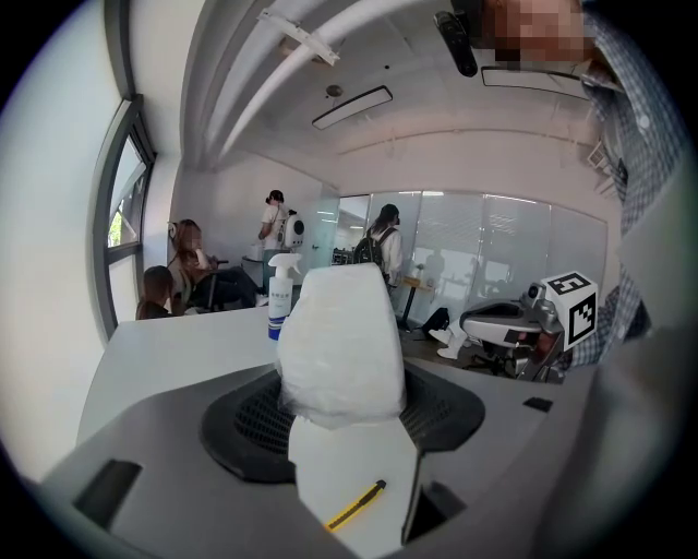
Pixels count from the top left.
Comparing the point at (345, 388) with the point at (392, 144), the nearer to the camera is the point at (345, 388).
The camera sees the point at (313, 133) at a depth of 2.8 m.
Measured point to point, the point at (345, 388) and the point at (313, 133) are 4.2 m apart.
